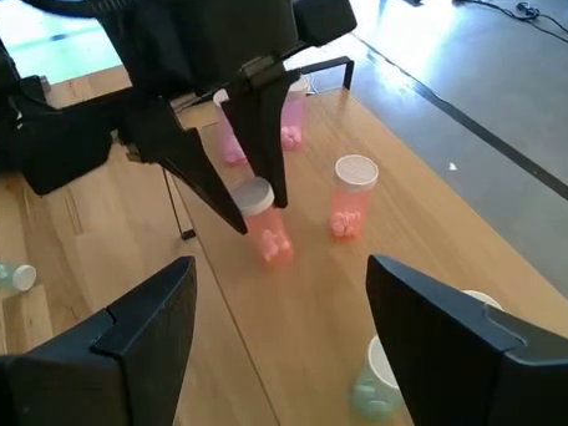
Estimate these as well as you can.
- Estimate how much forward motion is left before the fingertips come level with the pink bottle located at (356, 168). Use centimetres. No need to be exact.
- 15 centimetres ahead.
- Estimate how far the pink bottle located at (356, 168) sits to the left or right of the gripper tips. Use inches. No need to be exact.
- 2 inches right to line up with the pink bottle located at (356, 168).
